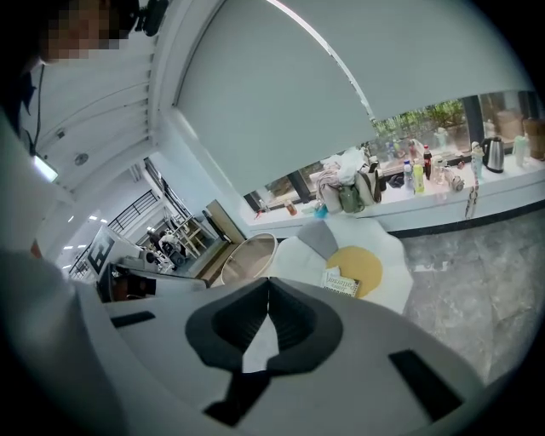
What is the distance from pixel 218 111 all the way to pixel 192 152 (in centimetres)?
69.2

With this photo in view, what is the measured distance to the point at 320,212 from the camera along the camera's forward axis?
1.040 meters

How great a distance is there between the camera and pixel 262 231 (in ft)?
5.838

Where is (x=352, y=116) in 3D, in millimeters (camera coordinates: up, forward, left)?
(659, 629, -534)

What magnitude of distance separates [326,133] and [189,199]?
2.907 meters

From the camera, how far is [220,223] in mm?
2430

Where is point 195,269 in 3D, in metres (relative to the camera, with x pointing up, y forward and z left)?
(-1.017, 2.149, 1.440)

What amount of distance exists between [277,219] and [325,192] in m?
0.726

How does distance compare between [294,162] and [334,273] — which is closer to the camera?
[334,273]

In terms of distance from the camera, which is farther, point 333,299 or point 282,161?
point 282,161

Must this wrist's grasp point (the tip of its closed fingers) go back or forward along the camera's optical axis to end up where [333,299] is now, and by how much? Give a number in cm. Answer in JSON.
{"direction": "back", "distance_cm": 3.9}

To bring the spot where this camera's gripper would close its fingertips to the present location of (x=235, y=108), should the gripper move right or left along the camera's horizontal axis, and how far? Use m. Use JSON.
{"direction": "left", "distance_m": 0.331}

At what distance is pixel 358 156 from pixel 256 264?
4.918 feet

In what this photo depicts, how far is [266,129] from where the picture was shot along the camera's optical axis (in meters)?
1.010

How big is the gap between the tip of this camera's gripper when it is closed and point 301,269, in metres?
0.796

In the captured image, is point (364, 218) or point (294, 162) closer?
point (364, 218)

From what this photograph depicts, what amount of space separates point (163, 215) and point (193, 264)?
3.412 m

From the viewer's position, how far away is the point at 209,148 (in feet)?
5.028

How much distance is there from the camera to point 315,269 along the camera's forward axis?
2.731ft

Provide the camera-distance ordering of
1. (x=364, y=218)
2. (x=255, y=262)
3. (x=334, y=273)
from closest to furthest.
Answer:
(x=334, y=273)
(x=364, y=218)
(x=255, y=262)

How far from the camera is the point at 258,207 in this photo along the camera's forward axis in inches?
78.24

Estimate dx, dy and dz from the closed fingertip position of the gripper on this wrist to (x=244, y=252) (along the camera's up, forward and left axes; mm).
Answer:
(-341, 1248, 275)

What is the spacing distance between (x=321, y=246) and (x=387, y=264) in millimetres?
456

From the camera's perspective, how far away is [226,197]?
68.71 inches

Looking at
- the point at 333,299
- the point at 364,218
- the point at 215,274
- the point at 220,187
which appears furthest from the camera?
the point at 215,274

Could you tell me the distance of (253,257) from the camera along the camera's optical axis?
4.521ft

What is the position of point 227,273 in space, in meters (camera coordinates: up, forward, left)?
(-0.534, 1.104, 0.399)
